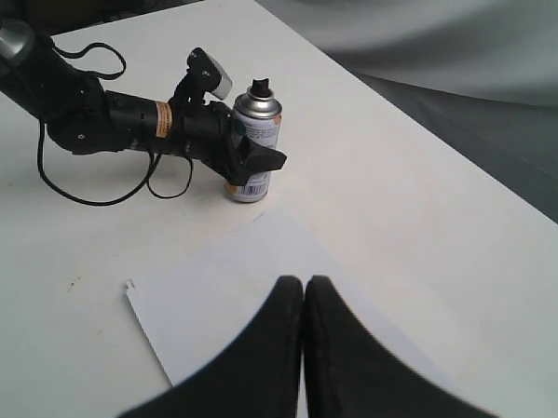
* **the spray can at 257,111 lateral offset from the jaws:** left 0.043 meters
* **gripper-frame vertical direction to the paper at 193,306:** down
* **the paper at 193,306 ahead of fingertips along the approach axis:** 0.336 meters
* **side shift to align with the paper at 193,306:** left 0.113 meters
